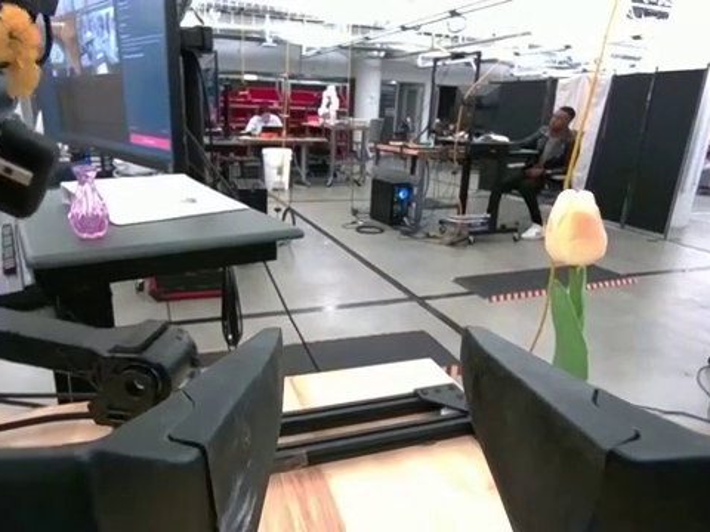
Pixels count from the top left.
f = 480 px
| the point at (654, 272) depth estimate | 13.5 feet |
| depth of the point at (342, 132) | 19.5 feet |
| the point at (366, 96) camera range | 18.9 feet |
| the point at (451, 297) distance to camera | 11.0 feet |
| true distance the point at (451, 297) to the point at (361, 294) | 2.1 feet |
| the point at (534, 166) camera depth | 15.2 feet |
